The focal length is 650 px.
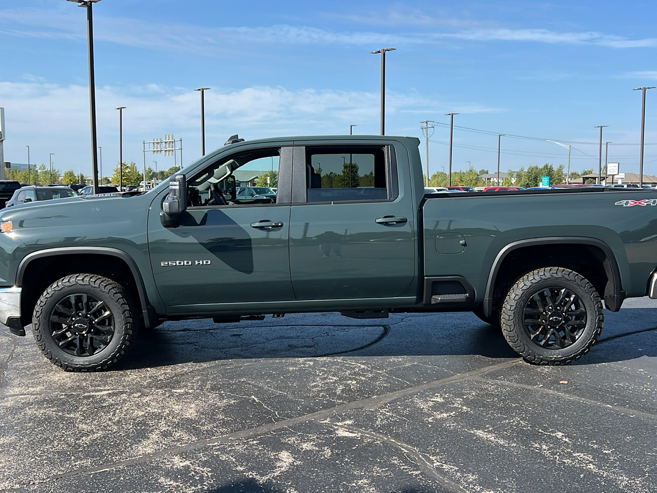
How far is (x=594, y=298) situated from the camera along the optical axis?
552 cm

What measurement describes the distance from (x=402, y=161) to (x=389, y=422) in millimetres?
2285

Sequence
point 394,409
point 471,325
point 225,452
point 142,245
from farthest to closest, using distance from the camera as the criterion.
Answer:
point 471,325 → point 142,245 → point 394,409 → point 225,452

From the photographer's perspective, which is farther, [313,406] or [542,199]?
[542,199]

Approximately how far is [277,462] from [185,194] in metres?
2.40

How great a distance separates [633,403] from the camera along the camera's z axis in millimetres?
4636

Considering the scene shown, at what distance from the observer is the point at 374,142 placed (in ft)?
18.5

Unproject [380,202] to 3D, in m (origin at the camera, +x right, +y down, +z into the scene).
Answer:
(0.43, -0.37, 5.44)

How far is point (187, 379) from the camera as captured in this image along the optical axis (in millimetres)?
5390

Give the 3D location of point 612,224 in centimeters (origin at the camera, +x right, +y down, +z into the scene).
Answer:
(240, -19, 544)

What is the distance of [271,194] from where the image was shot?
5.55m

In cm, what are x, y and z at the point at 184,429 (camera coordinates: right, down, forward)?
(-94, 119, 426)

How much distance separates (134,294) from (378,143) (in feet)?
8.28

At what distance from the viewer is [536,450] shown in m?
3.85

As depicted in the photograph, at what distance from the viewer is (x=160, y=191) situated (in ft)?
17.9

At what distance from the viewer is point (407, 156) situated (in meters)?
5.60

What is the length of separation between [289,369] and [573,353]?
2453mm

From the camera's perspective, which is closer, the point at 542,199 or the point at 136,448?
the point at 136,448

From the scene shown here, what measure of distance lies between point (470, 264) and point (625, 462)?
2158 millimetres

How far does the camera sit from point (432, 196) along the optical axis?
18.3 ft

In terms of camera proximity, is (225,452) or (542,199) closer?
(225,452)

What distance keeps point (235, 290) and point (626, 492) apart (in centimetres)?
326

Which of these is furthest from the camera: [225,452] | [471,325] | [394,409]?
[471,325]
